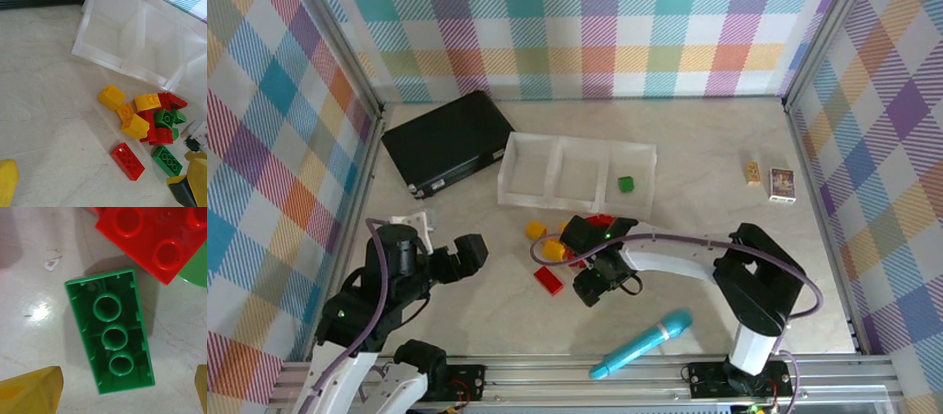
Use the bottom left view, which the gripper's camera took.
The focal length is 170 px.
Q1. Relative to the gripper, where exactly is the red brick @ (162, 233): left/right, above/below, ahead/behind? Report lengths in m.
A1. 0.010 m right; 0.071 m up; 0.009 m back.

